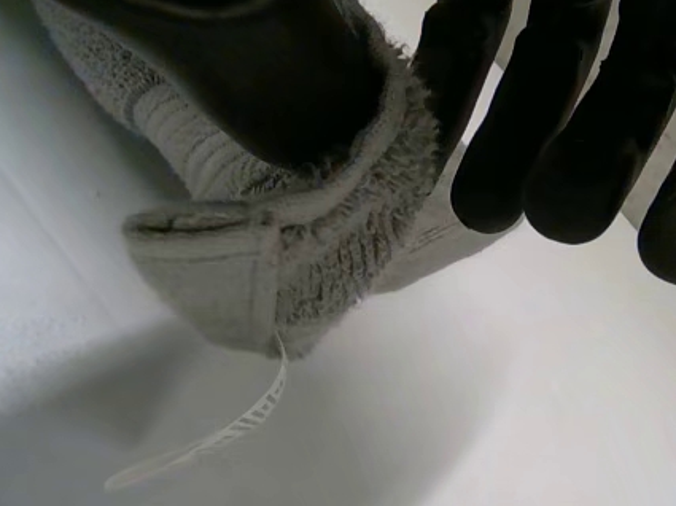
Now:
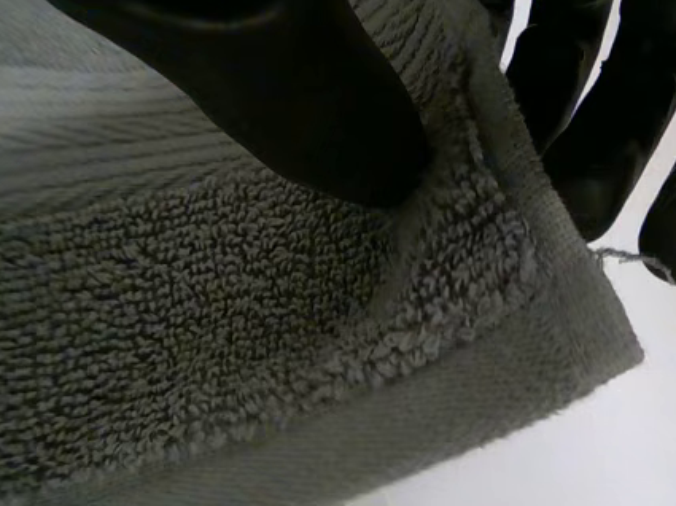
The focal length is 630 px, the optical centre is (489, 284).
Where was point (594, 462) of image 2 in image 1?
[654, 488]
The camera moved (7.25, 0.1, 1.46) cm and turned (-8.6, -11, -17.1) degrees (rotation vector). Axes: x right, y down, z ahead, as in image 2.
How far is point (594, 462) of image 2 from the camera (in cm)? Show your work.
In image 1: (654, 488)
Lens distortion: small
With the camera's turn undone = (654, 488) rotated by (8.6, 11, 17.1) degrees = (723, 455)
Shift in x = 723 - 594 = 129 px
Pixels from centre = 723 - 489 = 234 px
Depth = (focal length * move right - pixels from centre * move ahead) / shift = (630 * 7.25 - 234 * 1.46) / 129 = (4567.5 - 341.64) / 129 = 4225.86 / 129 = 32.8 cm
